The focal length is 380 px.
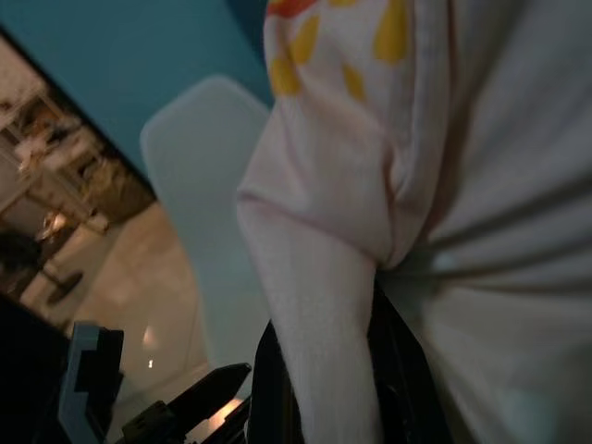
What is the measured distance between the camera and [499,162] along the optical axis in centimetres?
7.6

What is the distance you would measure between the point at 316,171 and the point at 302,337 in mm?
34

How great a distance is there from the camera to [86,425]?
6.99 inches

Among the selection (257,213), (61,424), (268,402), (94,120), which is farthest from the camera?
(94,120)

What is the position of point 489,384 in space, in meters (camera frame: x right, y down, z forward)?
(0.046, 0.039, 0.088)

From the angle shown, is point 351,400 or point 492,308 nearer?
point 351,400

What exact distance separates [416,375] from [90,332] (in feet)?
0.58

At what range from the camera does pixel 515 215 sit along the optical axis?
77 mm

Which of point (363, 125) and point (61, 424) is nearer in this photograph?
point (363, 125)

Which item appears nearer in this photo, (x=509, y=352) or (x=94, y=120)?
(x=509, y=352)

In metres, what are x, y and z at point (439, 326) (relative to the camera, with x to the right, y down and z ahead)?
(0.037, 0.027, 0.097)

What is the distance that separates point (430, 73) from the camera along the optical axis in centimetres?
7.1

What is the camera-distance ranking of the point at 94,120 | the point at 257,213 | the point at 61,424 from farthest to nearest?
the point at 94,120, the point at 61,424, the point at 257,213

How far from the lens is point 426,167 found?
77 mm

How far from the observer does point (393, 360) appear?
69 millimetres

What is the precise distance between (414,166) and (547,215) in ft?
0.09

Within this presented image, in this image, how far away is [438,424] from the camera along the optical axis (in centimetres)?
6.2

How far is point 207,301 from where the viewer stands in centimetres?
86.9

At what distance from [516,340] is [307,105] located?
7.3 centimetres

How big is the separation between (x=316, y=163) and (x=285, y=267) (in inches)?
0.92

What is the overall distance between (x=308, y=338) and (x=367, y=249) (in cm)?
2.4

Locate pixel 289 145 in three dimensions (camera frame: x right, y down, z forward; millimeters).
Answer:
(-1, -17, 86)

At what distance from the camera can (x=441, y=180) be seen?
0.275 feet
